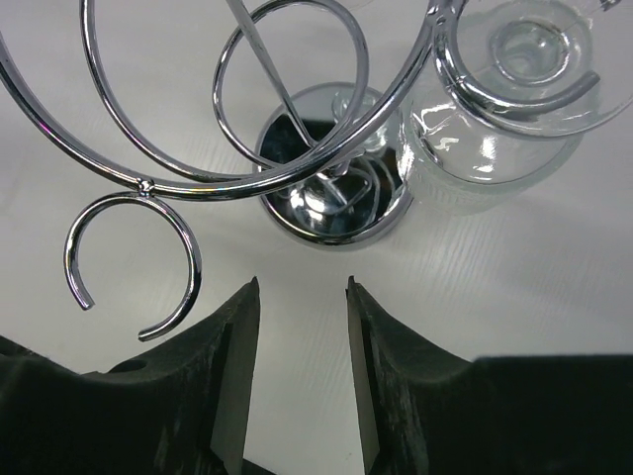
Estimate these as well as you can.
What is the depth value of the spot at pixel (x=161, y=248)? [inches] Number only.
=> 14.5
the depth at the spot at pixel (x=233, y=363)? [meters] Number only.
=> 0.099
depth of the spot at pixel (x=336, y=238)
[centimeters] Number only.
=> 33.0
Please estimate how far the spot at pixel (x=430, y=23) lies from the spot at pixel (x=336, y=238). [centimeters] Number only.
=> 23.0
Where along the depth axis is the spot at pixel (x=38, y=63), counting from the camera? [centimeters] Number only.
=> 40.9
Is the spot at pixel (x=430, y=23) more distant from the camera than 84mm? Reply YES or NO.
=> YES
